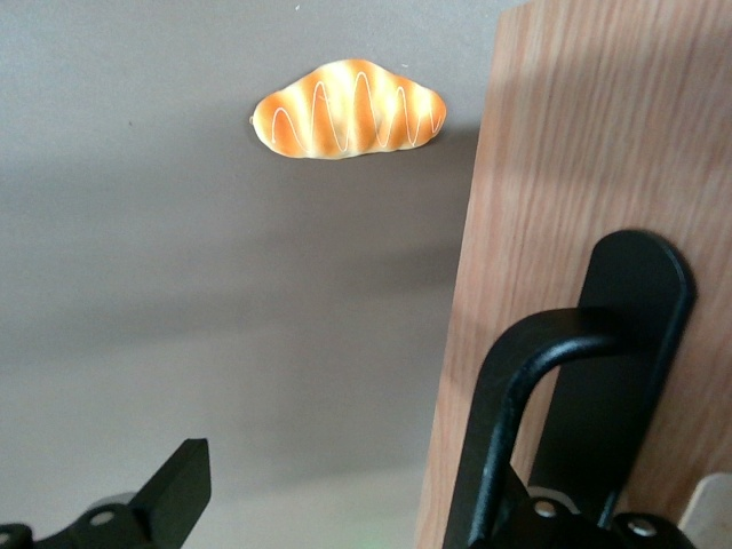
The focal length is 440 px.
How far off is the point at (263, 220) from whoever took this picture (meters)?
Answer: Approx. 0.340 metres.
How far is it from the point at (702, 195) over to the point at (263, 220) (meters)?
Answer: Approx. 0.290 metres.
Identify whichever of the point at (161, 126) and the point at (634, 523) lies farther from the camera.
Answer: The point at (161, 126).
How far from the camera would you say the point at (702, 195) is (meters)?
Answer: Approx. 0.097 metres.
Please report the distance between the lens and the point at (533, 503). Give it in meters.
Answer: Approx. 0.103 metres.
